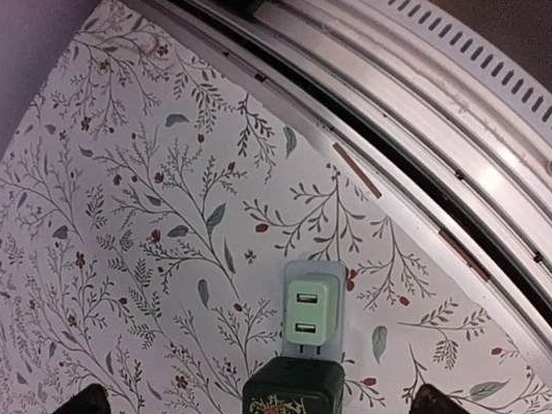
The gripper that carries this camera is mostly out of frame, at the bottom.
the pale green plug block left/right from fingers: Right by 1.2 in.
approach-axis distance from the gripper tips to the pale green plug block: 4.1 in.
